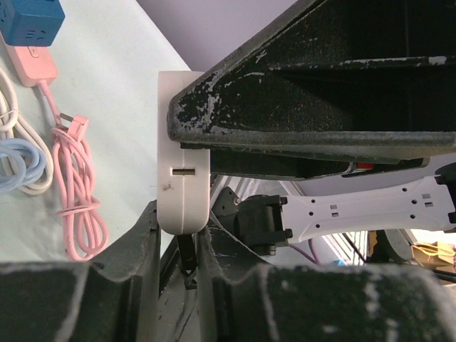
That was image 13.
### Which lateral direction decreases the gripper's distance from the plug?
Left.

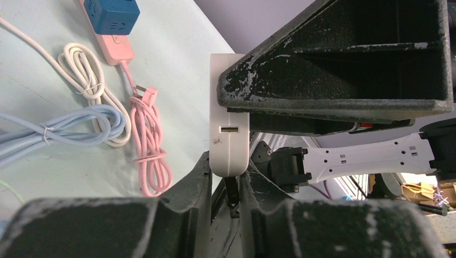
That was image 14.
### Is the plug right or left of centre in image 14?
Left.

